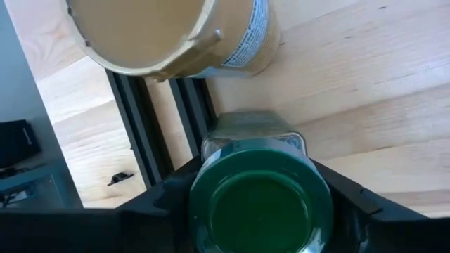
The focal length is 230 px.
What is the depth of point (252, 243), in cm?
7.2
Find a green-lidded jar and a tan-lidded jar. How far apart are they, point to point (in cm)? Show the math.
Green-lidded jar: pixel (261, 204), depth ≈ 7.0 cm
Tan-lidded jar: pixel (163, 39), depth ≈ 6.7 cm
Offset in the image plane ≈ 5.8 cm
Depth offset = 7.0 − 6.7 = 0.3 cm
Total distance = √(offset in the image plane² + depth offset²) = √(5.8² + 0.3²) = 5.8 cm
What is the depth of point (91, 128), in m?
0.243
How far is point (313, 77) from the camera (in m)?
0.160
